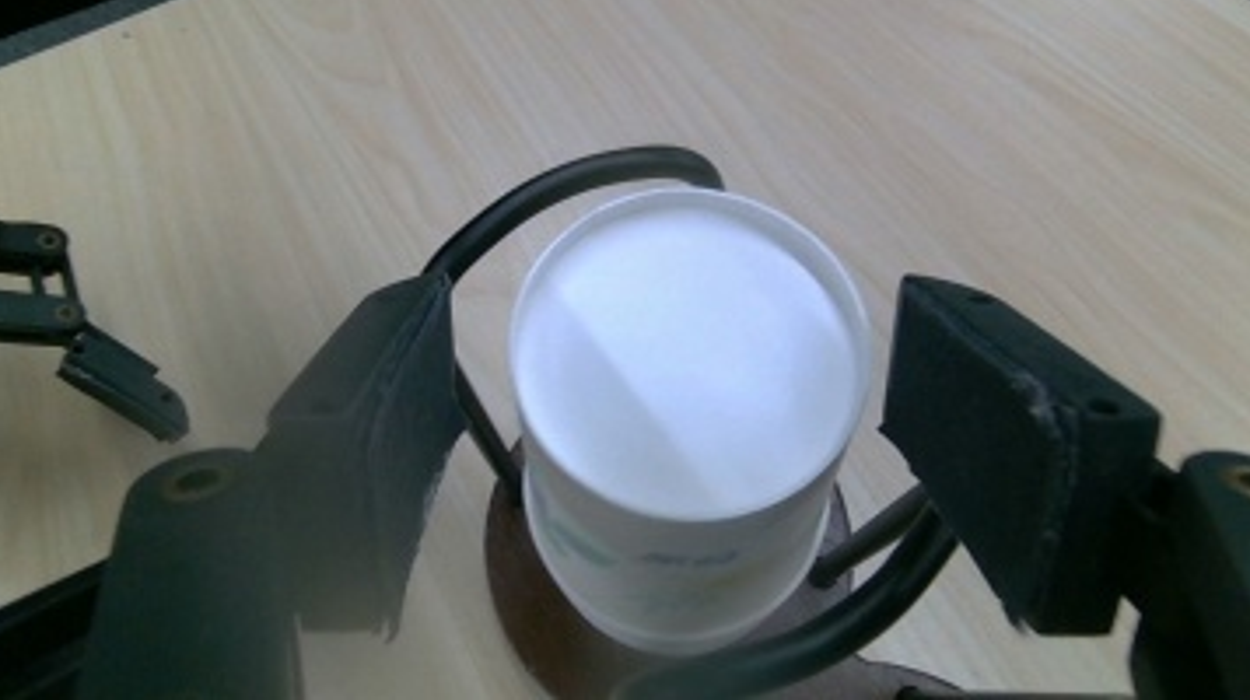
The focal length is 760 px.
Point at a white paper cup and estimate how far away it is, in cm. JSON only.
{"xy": [691, 348], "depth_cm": 11.8}
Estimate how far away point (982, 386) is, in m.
0.08
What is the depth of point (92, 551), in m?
0.24
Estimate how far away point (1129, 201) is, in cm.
28.5
